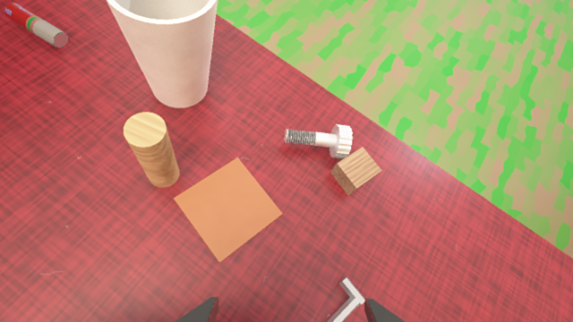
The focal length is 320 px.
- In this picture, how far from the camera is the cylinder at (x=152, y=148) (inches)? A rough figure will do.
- Around 7 in.
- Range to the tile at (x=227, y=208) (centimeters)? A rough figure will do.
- That's 24 cm.
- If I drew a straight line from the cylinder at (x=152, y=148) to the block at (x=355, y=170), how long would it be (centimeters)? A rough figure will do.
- Close to 16 cm.
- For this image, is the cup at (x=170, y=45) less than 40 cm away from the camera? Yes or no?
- yes
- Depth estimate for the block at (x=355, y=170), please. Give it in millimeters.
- Maybe 260 mm.
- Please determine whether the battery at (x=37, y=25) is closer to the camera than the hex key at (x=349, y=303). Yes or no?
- no
